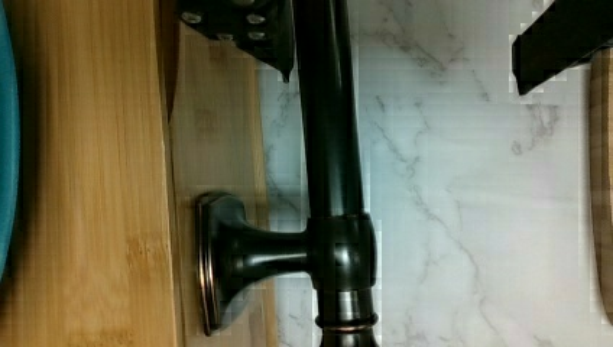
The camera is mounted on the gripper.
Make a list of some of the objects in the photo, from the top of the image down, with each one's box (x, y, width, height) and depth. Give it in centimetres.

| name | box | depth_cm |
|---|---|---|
| bamboo wood board | [0, 0, 276, 347] | 13.4 |
| dark bronze metal handle | [197, 0, 180, 347] | 16.3 |
| teal plate | [0, 1, 20, 277] | 11.4 |

